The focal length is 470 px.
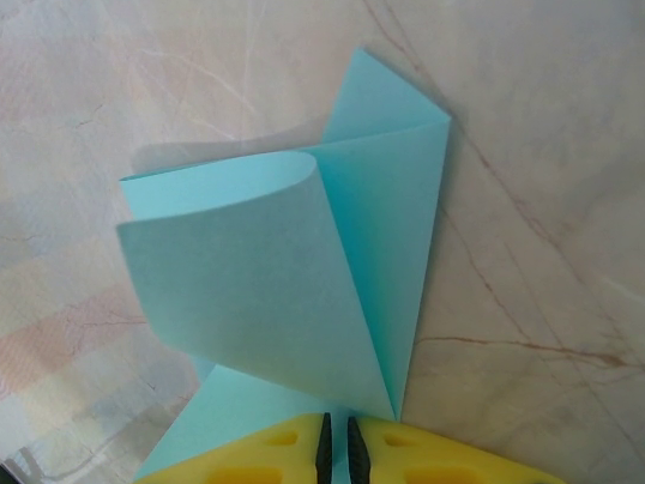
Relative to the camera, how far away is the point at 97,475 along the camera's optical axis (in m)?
0.232

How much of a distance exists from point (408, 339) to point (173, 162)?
5.8 cm

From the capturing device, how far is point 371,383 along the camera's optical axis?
0.264ft

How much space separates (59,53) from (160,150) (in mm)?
36

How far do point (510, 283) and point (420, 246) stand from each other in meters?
0.013

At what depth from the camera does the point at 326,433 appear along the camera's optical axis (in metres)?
0.083

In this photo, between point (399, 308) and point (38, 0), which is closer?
point (399, 308)

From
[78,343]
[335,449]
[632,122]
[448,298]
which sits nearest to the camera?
[632,122]

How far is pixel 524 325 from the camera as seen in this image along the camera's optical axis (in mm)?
61

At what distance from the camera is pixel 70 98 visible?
0.112 m

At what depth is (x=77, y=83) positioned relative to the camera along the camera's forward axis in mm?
108

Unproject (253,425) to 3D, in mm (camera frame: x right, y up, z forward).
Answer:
(-16, -42, 106)

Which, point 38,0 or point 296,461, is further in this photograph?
point 38,0

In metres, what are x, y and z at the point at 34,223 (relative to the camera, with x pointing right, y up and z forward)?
(-0.094, 0.006, 0.156)

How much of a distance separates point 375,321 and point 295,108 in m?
0.035

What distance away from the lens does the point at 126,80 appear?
0.314 feet

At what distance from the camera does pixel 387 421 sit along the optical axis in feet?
0.270

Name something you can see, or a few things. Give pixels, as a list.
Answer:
- folded turquoise paper sheet [271, 292]
